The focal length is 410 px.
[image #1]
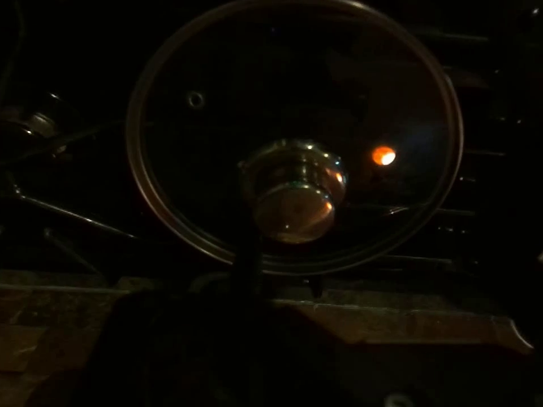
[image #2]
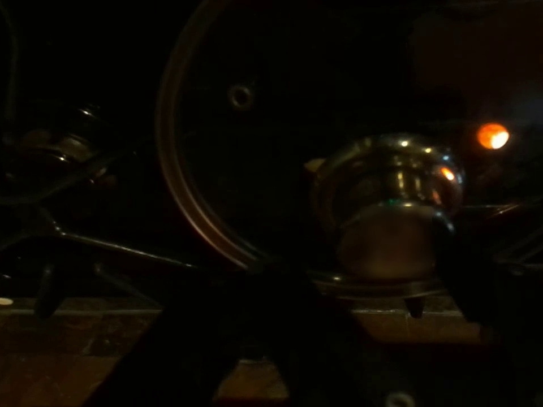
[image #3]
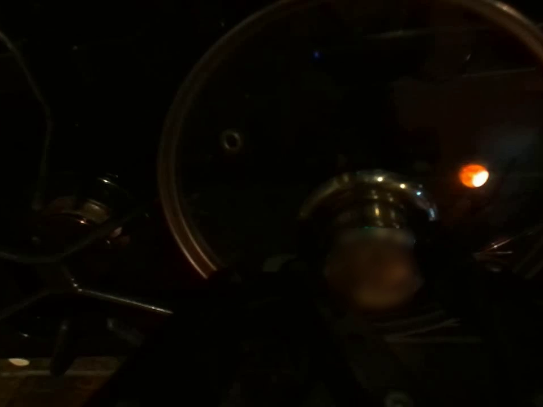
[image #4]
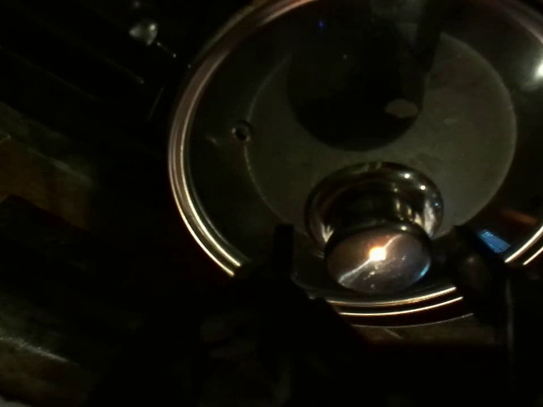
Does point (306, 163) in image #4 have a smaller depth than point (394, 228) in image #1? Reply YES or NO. YES
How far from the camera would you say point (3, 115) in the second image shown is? roughly 20 cm
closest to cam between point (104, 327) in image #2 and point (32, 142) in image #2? point (32, 142) in image #2
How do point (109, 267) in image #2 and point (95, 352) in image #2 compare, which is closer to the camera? point (109, 267) in image #2
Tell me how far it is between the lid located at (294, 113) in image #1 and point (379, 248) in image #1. roughly 12 cm
